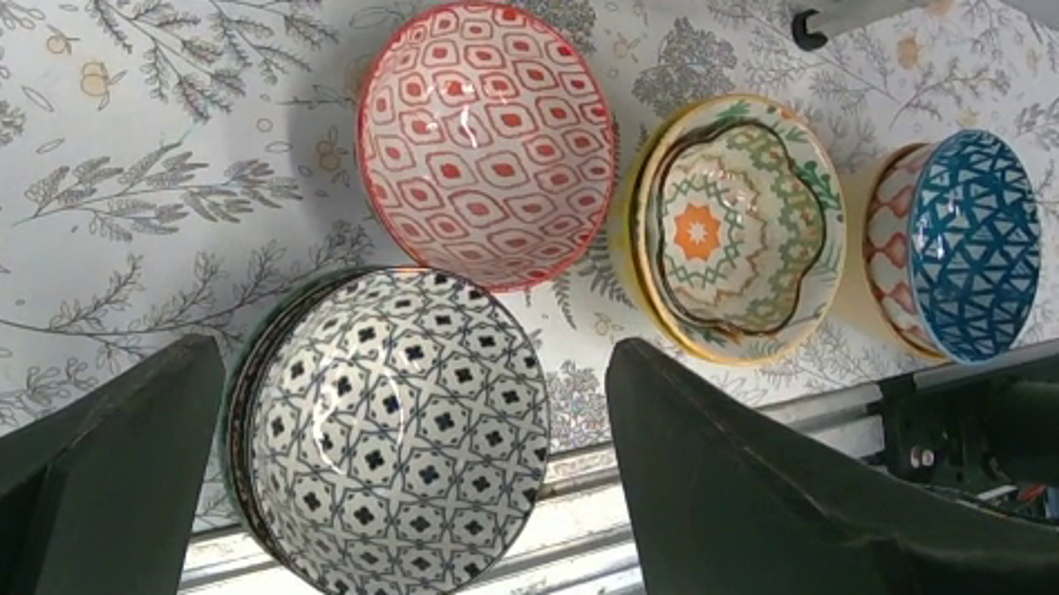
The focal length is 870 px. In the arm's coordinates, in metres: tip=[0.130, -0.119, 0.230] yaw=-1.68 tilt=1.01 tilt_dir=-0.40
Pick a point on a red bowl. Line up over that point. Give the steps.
Red bowl: pixel (489, 144)
Spot straight below the gripper: (192, 328)
Offset right in the image ≈ 0.129 m
Offset up in the image ≈ 0.083 m
Image right, in the arm's axes = (cos(yaw), sin(yaw)) = (cos(-1.68), sin(-1.68)) = (-0.109, -0.994)
Image up, in the arm's axes = (-sin(yaw), cos(yaw)) = (0.994, -0.109)
Move = offset right * image right + offset up * image up = 0.129 * (-0.109, -0.994) + 0.083 * (0.994, -0.109) = (0.068, -0.137) m
Target = tip + move = (0.130, -0.119) + (0.068, -0.137) = (0.198, -0.256) m
Distance to move = sqrt(0.068^2 + (-0.137)^2) = 0.153 m
Lined up to begin with (within 0.02 m)? 0.153 >= 0.02, so no
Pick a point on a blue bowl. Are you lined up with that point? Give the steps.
Blue bowl: pixel (970, 244)
Spot straight below the gripper: (192, 328)
Offset right in the image ≈ 0.401 m
Offset up in the image ≈ 0.041 m
Image right, in the arm's axes = (cos(yaw), sin(yaw)) = (cos(-1.68), sin(-1.68)) = (-0.109, -0.994)
Image up, in the arm's axes = (-sin(yaw), cos(yaw)) = (0.994, -0.109)
Move = offset right * image right + offset up * image up = 0.401 * (-0.109, -0.994) + 0.041 * (0.994, -0.109) = (-0.003, -0.403) m
Target = tip + move = (0.130, -0.119) + (-0.003, -0.403) = (0.127, -0.522) m
Distance to move = sqrt((-0.003)^2 + (-0.403)^2) = 0.403 m
Lined up (within 0.02 m)? 0.403 >= 0.02, so no
